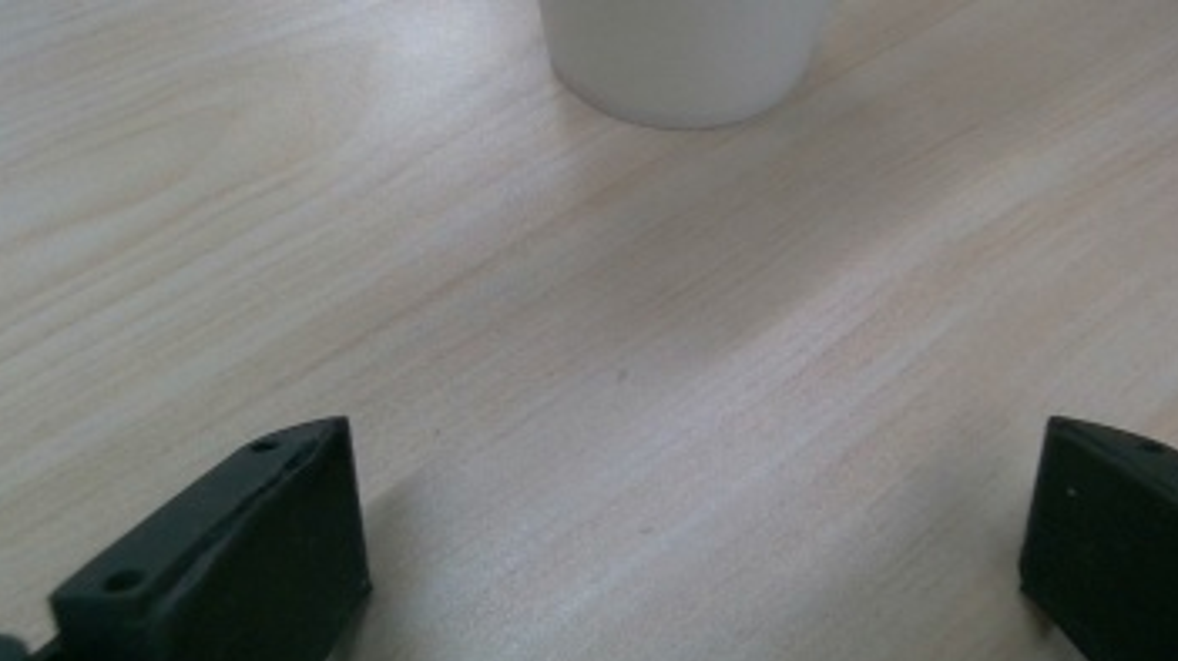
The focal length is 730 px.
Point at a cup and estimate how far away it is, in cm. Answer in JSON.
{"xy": [676, 62], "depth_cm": 12.8}
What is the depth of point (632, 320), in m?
0.12
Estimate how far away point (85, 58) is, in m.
0.15
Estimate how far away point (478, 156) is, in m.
0.14
